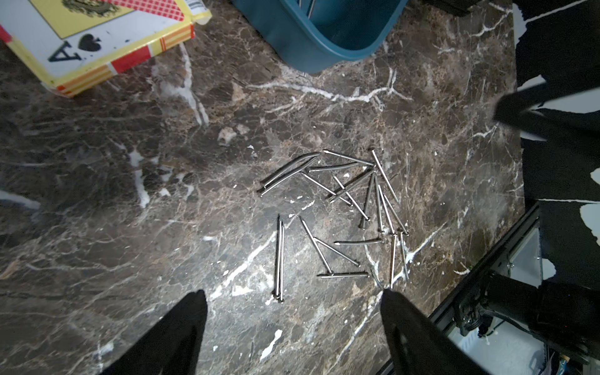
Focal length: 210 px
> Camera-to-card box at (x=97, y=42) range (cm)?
12.4 cm
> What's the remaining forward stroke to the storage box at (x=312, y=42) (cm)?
11.0 cm
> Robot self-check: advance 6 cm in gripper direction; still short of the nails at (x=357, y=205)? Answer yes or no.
yes
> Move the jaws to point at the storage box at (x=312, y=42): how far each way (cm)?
right by 1.2 cm, then up by 10.3 cm
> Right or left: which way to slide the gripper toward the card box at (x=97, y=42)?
left
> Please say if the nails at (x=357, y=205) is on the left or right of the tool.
right
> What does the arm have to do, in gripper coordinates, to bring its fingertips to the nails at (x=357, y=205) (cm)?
right by 7.3 cm, then down by 4.6 cm, then forward by 14.7 cm
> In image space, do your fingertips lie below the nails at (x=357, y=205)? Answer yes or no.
yes
